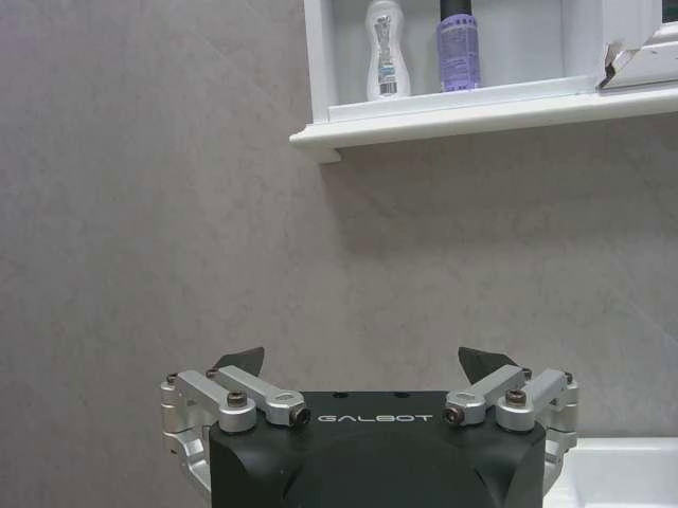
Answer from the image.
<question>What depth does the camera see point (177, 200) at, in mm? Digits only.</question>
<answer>589</answer>
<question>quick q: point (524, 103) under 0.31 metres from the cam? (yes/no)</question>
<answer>no</answer>
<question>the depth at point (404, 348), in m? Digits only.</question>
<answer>0.550</answer>
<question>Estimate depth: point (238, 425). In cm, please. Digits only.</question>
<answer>12.5</answer>
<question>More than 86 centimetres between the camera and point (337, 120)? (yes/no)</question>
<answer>no</answer>
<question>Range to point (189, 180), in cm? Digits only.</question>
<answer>58.3</answer>
